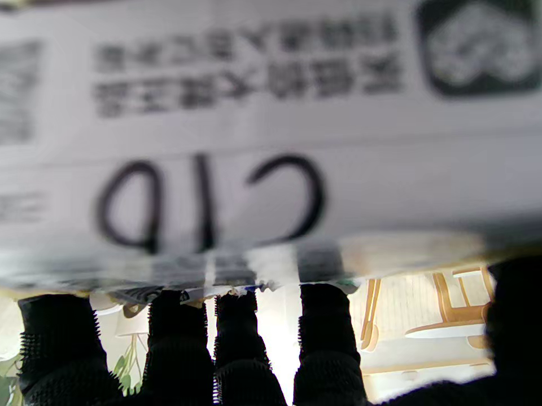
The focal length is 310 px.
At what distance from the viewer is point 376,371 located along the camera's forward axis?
1.790ft

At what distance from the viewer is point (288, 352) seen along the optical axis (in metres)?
0.501

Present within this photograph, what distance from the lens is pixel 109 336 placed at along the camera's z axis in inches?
18.80

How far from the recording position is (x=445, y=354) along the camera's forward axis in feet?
1.874

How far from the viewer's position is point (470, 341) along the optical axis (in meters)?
0.584

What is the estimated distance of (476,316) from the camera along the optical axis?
1.982ft

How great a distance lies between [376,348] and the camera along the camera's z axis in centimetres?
55.6

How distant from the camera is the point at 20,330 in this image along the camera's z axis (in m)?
0.479
